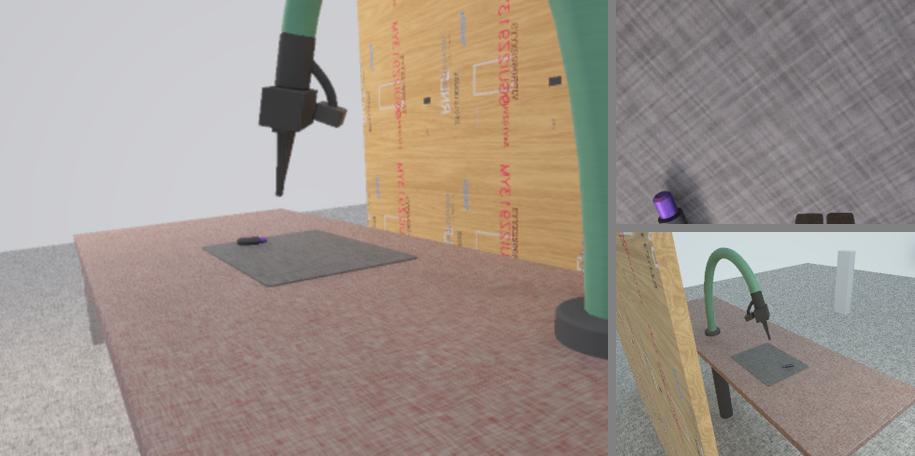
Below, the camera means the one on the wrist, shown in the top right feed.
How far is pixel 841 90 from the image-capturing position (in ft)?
0.641

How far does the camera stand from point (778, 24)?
190mm

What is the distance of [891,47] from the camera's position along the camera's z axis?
0.182m

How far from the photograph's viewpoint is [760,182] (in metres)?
0.227

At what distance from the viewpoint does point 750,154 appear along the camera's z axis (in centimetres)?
22.2

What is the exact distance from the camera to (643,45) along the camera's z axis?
21.1 centimetres

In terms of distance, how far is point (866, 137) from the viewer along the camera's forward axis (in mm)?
202

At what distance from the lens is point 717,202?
0.786 feet
